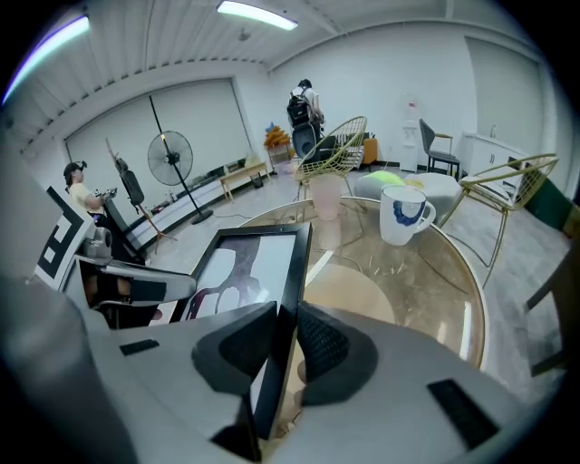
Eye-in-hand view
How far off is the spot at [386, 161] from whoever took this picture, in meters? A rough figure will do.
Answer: The depth is 2.08m.
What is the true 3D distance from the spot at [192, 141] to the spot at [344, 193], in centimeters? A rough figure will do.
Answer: roughly 276cm
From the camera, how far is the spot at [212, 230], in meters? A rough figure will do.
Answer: The camera is 1.50m from the spot at [212, 230].
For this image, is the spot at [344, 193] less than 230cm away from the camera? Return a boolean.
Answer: true
